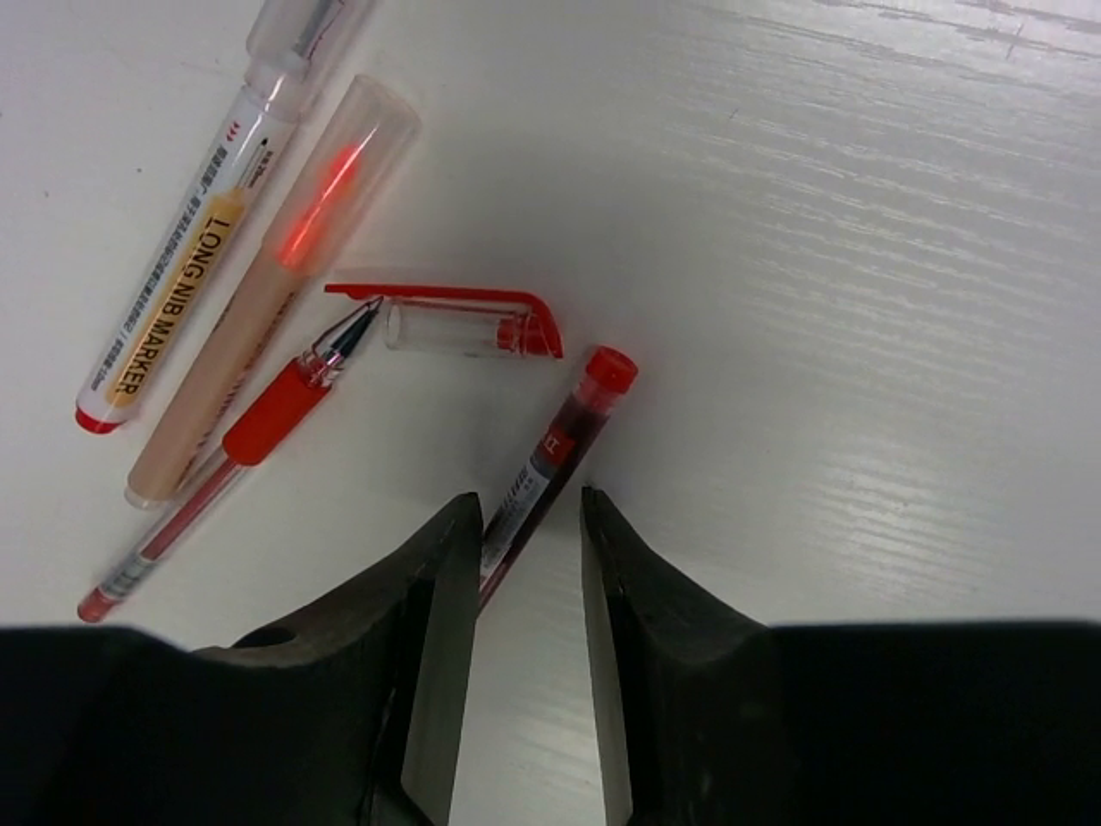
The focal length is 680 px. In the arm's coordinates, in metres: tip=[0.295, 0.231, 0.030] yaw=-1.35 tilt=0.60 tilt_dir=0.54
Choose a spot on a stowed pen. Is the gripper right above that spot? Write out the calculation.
Stowed pen: pixel (303, 382)
Where the gripper would land: (530, 505)
Gap right in the image ≈ -0.049 m
Gap up in the image ≈ 0.026 m
Image right, in the arm's axes = (cos(yaw), sin(yaw)) = (cos(-1.35), sin(-1.35)) = (0.219, -0.976)
Image up, in the arm's axes = (-sin(yaw), cos(yaw)) = (0.976, 0.219)
Move = gap right × image right + gap up × image up = -0.049 × (0.219, -0.976) + 0.026 × (0.976, 0.219) = (0.015, 0.054) m
Target = tip + move = (0.295, 0.231) + (0.015, 0.054) = (0.310, 0.285) m
Length of the move = √(0.015² + 0.054²) = 0.056 m
Lined up (within 0.02 m)? 0.056 ≥ 0.02, so no
